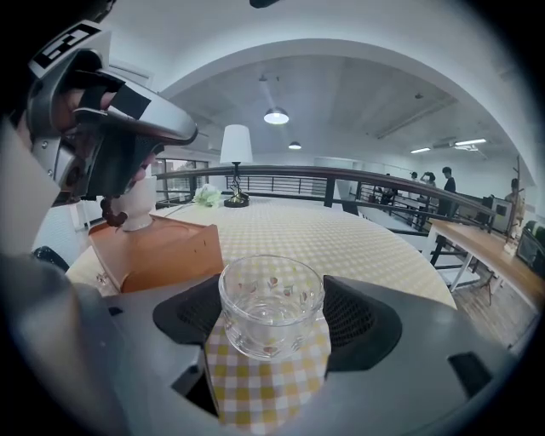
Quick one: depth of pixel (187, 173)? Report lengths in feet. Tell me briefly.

Around 3.8 ft.

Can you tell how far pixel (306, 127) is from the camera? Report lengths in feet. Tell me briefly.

Looks like 13.3 ft.

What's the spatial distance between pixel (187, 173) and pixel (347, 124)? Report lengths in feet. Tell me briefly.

Estimated: 16.6 ft.

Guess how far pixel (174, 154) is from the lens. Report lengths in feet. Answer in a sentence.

I'd say 12.1 ft.

